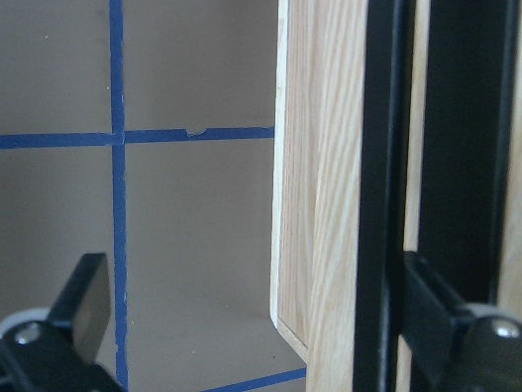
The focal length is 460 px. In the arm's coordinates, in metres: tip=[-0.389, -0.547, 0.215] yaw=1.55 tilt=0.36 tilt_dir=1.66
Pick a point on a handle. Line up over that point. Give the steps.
Handle: at (382, 164)
Going straight down, the gripper lands at: (137, 160)
Error right in the picture ≈ 0.027 m
Error up in the picture ≈ 0.039 m
Picture right, in the arm's axes = (cos(yaw), sin(yaw)) = (cos(1.55), sin(1.55)) = (0.021, 1.000)
Picture up, in the arm's axes = (-sin(yaw), cos(yaw)) = (-1.000, 0.021)
Move = error right · picture right + error up · picture up = 0.027 · (0.021, 1.000) + 0.039 · (-1.000, 0.021) = (-0.038, 0.028) m
Target = tip + move = (-0.389, -0.547) + (-0.038, 0.028) = (-0.427, -0.519) m
Distance to move = √((-0.038)² + 0.028²) = 0.047 m
Lined up to begin with (within 0.02 m)? 0.047 ≥ 0.02, so no
